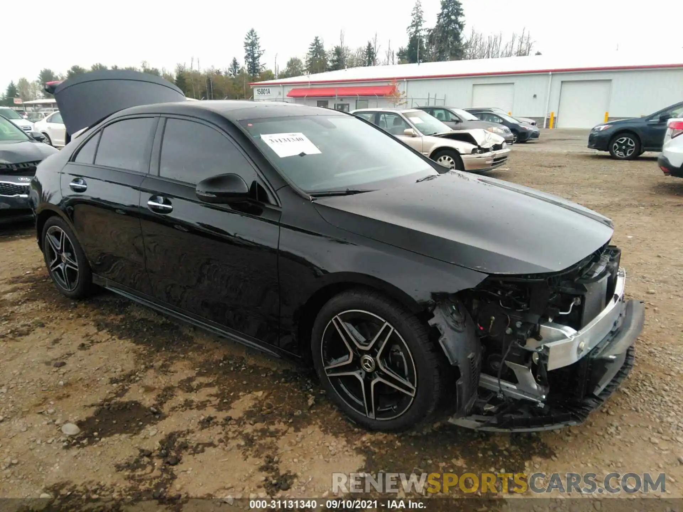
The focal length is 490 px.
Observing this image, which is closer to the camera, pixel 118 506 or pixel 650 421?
pixel 118 506

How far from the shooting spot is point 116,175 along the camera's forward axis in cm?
350

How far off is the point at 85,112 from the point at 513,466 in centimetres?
599

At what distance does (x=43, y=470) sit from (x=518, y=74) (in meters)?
34.8

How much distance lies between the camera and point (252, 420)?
8.64 ft

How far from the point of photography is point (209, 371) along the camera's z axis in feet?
10.2

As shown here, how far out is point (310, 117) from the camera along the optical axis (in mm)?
3404

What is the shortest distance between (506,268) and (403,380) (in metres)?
0.72

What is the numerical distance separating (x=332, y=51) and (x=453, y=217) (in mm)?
76632

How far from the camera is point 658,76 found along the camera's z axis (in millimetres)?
28250

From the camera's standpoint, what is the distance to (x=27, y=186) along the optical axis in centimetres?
636

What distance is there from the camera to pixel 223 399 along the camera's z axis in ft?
9.26

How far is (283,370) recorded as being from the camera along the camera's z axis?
311 cm

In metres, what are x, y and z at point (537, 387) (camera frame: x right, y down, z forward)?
(0.88, 0.59, 2.20)

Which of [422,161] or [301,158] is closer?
[301,158]

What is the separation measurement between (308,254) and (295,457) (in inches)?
39.1

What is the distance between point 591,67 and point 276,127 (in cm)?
3273

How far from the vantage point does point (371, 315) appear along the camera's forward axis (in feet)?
7.66

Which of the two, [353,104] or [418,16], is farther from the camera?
[418,16]

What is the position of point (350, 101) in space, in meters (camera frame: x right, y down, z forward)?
(0.69, -12.28, 38.72)

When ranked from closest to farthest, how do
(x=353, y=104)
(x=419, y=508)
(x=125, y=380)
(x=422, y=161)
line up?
1. (x=419, y=508)
2. (x=125, y=380)
3. (x=422, y=161)
4. (x=353, y=104)

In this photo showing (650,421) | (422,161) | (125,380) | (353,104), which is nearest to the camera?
(650,421)

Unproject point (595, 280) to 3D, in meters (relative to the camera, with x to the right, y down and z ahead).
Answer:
(1.22, 0.12, 2.36)
